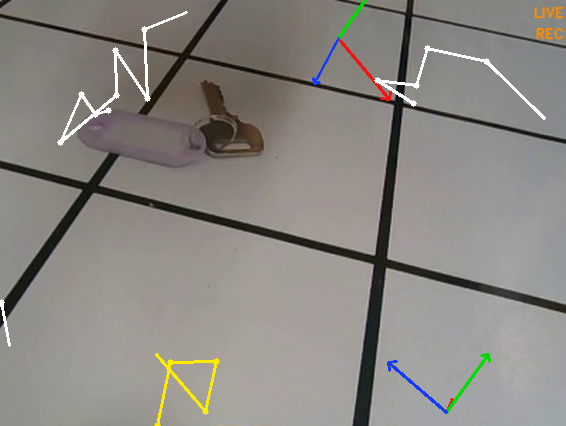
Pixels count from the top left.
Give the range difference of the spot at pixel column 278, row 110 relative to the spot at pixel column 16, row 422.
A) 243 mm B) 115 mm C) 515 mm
B) 115 mm
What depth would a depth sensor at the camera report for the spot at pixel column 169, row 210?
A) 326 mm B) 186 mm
B) 186 mm
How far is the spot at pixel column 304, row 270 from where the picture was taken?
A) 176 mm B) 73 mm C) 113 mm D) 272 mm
A) 176 mm
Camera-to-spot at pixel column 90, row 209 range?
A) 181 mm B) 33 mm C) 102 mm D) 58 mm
A) 181 mm
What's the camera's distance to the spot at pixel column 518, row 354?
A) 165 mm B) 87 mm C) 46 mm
A) 165 mm
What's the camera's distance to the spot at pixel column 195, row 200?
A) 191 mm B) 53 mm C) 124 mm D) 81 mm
A) 191 mm
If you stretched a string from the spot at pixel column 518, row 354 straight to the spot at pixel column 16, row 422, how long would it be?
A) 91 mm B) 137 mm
B) 137 mm
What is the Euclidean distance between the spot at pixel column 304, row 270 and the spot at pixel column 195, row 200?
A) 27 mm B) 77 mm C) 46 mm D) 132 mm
C) 46 mm
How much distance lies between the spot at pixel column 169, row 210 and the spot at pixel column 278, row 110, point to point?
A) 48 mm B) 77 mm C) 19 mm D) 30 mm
B) 77 mm
